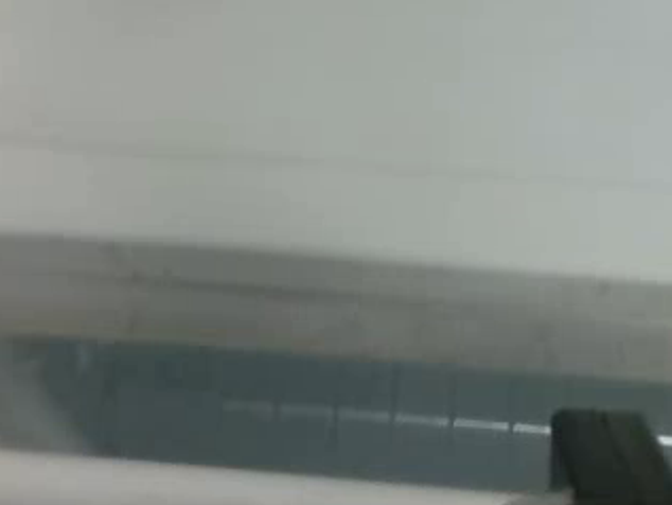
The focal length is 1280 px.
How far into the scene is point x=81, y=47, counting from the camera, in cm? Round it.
27 cm

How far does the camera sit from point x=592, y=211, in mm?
253 mm

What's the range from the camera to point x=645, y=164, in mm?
256 mm

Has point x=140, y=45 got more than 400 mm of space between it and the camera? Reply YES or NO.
NO

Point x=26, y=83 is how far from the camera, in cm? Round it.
27 cm

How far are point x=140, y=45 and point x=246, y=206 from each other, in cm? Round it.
4 cm

